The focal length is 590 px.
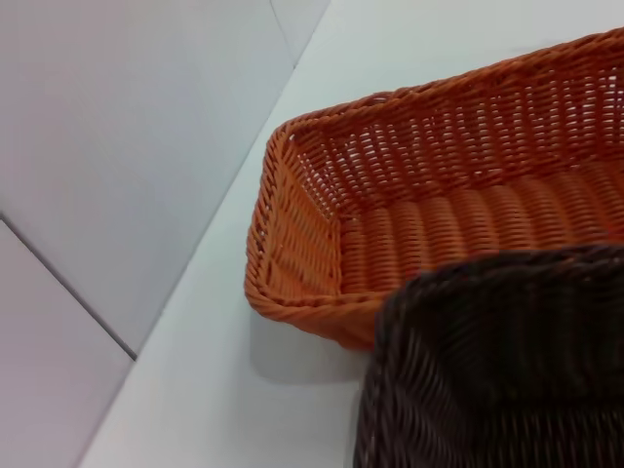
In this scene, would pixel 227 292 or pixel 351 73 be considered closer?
pixel 227 292

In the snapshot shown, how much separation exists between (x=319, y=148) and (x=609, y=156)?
234mm

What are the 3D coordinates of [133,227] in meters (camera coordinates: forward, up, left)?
(0.505, 0.008, 0.146)

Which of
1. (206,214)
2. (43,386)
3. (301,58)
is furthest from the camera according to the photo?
(301,58)

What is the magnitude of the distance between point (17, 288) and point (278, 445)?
0.205 m

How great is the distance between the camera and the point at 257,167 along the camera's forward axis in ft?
2.121

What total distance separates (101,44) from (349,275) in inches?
10.58

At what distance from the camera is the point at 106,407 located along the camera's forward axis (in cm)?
47.4

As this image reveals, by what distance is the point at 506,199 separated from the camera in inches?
19.15

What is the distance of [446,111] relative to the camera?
48.6cm

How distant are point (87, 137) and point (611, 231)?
1.299 feet

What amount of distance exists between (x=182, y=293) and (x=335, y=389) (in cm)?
18.9

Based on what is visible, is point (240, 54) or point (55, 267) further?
point (240, 54)

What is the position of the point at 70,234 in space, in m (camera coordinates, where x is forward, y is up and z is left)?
(0.443, 0.002, 0.174)

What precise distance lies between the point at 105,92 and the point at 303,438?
305 mm

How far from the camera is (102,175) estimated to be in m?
0.472

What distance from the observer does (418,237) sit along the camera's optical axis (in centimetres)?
48.9

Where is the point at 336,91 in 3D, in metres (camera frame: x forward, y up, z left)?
(0.721, 0.177, -0.038)

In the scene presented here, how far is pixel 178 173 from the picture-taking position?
562mm

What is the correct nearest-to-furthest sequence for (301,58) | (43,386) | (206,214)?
(43,386) < (206,214) < (301,58)

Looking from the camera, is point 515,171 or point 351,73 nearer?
point 515,171

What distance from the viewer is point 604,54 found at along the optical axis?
0.449 m

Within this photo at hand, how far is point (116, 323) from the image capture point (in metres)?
0.487
